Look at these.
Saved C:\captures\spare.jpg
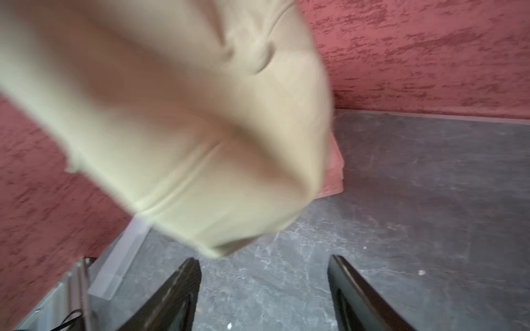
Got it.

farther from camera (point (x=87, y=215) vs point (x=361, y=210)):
point (x=87, y=215)
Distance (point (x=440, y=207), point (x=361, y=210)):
10.5 cm
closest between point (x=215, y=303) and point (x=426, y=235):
point (x=426, y=235)
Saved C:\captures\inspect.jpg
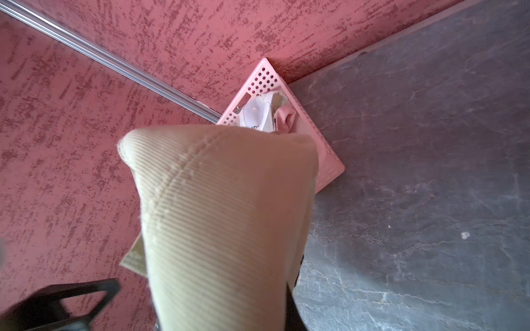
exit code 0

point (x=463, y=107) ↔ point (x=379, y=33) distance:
20.3 cm
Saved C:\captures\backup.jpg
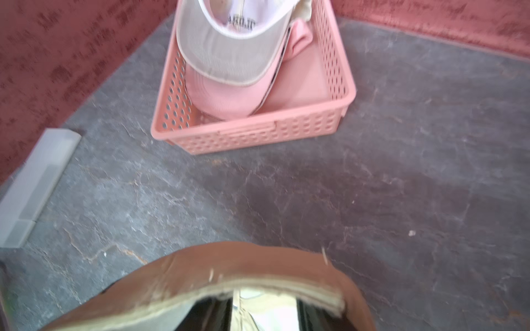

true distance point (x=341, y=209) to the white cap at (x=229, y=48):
29.3 cm
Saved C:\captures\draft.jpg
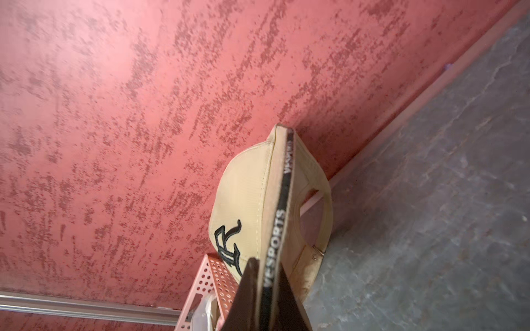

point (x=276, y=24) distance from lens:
21.2 cm
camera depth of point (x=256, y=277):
7.9 cm
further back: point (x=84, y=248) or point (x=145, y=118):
point (x=84, y=248)
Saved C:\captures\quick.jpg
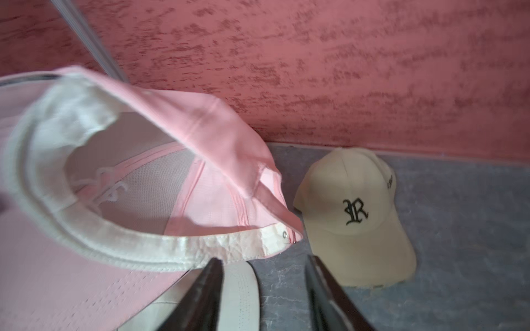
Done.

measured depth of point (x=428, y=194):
37.8 cm
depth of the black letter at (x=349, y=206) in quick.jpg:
32.5 cm
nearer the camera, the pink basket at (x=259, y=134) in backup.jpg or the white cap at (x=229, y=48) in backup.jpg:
the pink basket
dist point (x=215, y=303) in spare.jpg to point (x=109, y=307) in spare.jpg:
28.5 cm
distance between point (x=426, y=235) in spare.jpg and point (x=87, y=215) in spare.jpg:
83.0 cm
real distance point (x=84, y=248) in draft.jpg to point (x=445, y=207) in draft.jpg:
64.9 cm
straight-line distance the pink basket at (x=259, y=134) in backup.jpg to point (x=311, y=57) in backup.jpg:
18.0 cm
